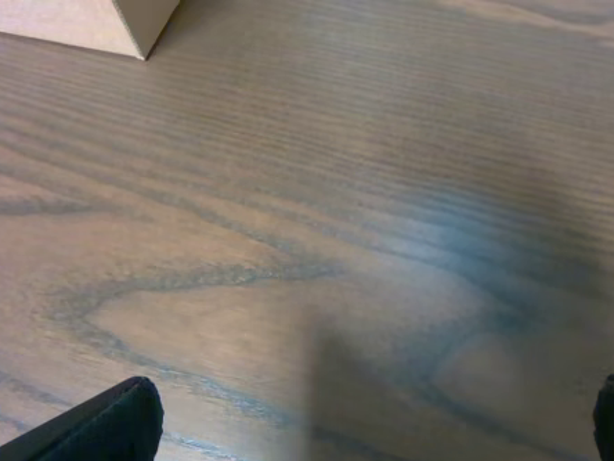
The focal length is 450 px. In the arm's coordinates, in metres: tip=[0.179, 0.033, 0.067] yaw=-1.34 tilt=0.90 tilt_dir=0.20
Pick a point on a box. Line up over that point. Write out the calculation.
Box: pixel (115, 26)
Spot straight below the gripper: (363, 438)
Gap right in the picture: about -0.127 m
Gap up in the picture: about 0.184 m
Picture right, in the arm's axes = (cos(yaw), sin(yaw)) = (cos(-1.34), sin(-1.34)) = (0.229, -0.973)
Picture up, in the arm's axes = (-sin(yaw), cos(yaw)) = (0.973, 0.229)
Move = gap right * picture right + gap up * picture up = -0.127 * (0.229, -0.973) + 0.184 * (0.973, 0.229) = (0.150, 0.166) m
Goal = tip + move = (0.179, 0.033) + (0.150, 0.166) = (0.329, 0.199) m
Length of the move = sqrt(0.150^2 + 0.166^2) = 0.224 m
Lined up before moving (within 0.02 m)? 0.224 >= 0.02, so no
